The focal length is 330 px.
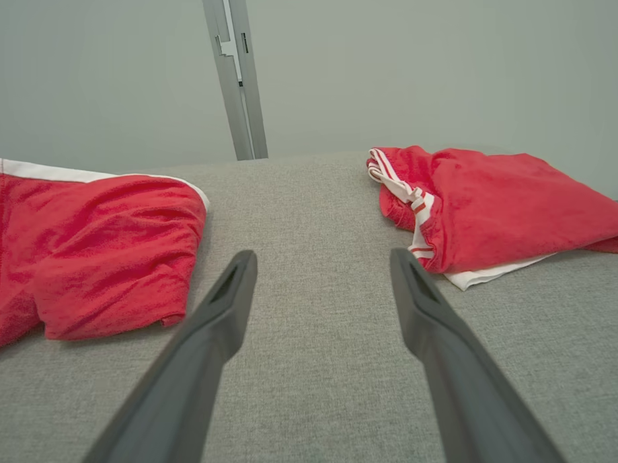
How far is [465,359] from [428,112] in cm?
76.1

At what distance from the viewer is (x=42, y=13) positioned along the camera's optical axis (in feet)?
1.96

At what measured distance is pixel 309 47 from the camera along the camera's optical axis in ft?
2.15

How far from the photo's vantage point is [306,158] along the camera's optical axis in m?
0.46

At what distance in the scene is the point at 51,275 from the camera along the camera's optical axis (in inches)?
7.87

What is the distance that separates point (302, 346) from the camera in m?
0.20

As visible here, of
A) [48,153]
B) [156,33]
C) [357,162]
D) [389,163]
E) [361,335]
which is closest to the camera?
[361,335]

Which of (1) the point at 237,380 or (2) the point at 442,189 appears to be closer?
(1) the point at 237,380

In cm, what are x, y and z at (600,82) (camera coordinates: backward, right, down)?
(-69.5, 63.6, -32.5)

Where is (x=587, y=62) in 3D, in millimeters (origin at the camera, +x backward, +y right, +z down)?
(-673, 587, -358)

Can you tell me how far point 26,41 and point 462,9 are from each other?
2.788 ft

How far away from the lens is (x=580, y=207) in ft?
0.85

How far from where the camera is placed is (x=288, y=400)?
0.18 m

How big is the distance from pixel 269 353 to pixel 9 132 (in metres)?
0.88

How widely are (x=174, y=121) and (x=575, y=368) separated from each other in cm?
76.8

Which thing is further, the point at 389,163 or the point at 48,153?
the point at 48,153

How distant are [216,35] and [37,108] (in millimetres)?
425

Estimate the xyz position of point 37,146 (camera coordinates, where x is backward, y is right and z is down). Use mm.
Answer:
(-739, -620, -195)

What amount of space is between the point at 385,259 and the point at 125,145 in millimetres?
713

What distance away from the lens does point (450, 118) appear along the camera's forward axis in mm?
740

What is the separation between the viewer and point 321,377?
0.19 metres

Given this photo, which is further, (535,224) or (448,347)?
(535,224)

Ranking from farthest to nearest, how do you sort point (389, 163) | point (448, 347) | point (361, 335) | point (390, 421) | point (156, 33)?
point (156, 33), point (389, 163), point (361, 335), point (390, 421), point (448, 347)
